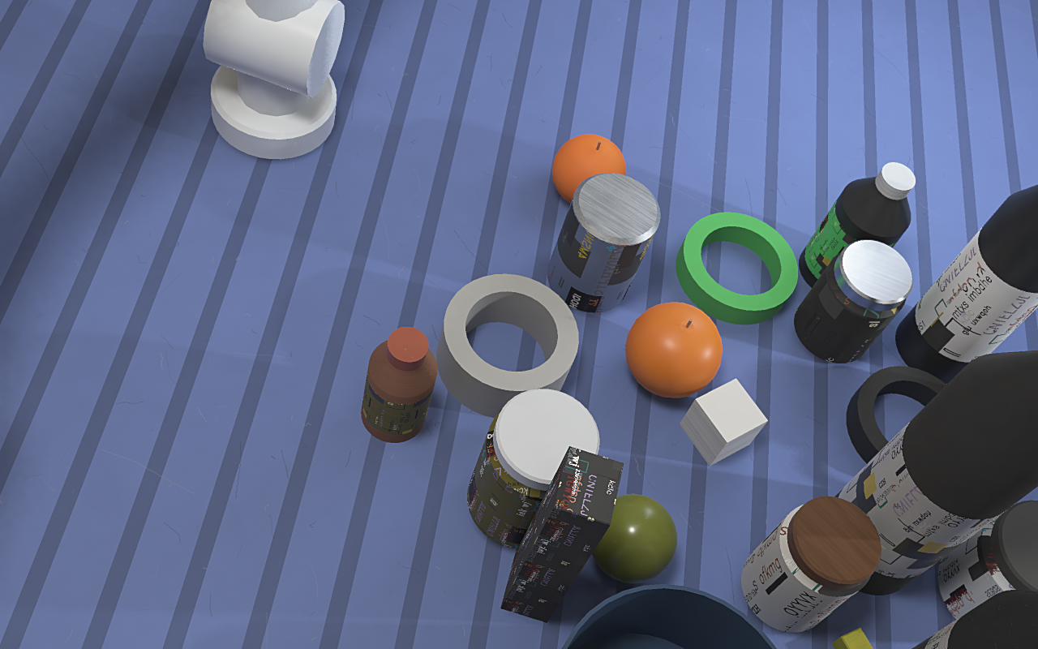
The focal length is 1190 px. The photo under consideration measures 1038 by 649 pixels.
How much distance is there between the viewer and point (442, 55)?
117.1cm

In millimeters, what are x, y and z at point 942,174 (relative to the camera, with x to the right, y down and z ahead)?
(434, -154, 1215)

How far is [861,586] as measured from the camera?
849mm

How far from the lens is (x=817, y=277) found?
108.8 cm

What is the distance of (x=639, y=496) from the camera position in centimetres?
89.2

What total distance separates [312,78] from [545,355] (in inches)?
11.96

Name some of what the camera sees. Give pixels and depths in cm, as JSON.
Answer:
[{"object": "bottle", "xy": [399, 386], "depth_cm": 87.1}]

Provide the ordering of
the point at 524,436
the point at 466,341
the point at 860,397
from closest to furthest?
the point at 524,436 < the point at 466,341 < the point at 860,397

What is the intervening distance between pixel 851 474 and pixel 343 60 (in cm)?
60.6

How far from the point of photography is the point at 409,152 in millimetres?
1098

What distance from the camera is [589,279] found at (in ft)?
3.263

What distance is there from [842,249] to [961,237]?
0.647ft

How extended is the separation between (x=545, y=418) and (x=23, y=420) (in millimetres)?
394

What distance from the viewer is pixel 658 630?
0.879 metres

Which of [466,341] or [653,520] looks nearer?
[653,520]

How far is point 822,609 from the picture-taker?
0.866m

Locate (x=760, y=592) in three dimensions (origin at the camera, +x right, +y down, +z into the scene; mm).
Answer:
(182, 202, 893)

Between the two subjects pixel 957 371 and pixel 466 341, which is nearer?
pixel 466 341
